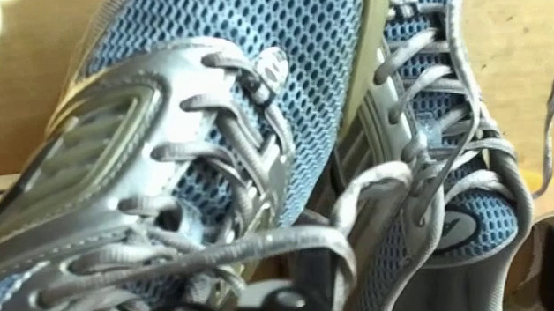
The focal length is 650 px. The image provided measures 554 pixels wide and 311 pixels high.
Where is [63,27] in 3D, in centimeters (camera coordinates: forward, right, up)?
(28.5, -9.0, 5.4)

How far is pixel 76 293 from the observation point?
0.506ft

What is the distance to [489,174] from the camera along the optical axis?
246mm

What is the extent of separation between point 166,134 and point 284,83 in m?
0.045

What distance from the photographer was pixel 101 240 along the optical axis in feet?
0.540

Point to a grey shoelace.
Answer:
(268, 244)

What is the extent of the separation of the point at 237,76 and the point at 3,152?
13.2cm

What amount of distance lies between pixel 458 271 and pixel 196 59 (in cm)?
17.7

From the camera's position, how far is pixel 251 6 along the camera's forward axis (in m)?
0.205

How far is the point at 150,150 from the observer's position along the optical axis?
0.183 m

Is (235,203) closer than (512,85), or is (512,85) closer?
(235,203)

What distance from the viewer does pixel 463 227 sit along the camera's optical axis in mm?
255

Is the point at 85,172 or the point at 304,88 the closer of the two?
the point at 85,172

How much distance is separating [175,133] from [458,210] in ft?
0.400

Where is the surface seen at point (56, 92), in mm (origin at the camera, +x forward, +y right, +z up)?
(287, -95, 27)

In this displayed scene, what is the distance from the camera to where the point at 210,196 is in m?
0.196

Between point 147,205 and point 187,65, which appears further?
point 187,65

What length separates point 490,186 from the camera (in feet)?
0.818
